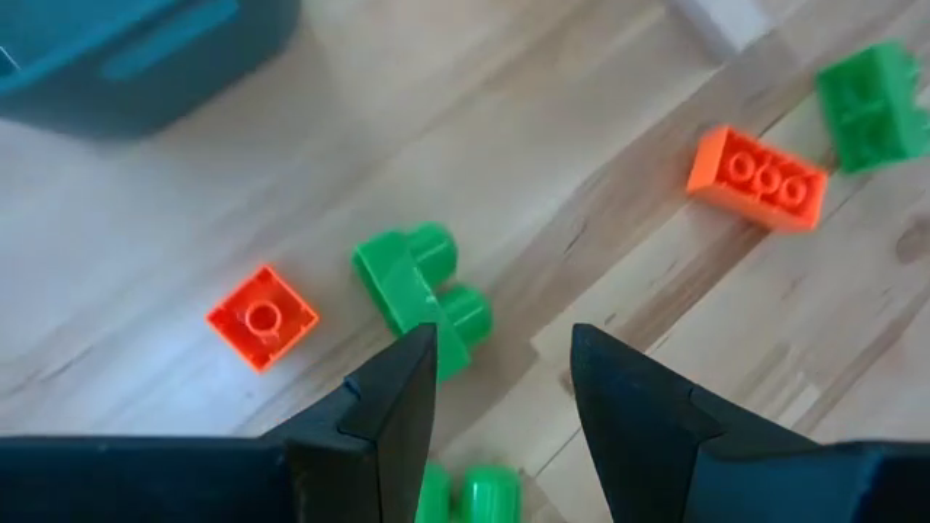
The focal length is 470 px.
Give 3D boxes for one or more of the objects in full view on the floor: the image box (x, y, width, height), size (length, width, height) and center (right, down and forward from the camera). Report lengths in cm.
1. orange toy block: [687, 126, 141, 106], [6.9, 3.7, 2.2], [14.9, -4.0, 24.3] cm

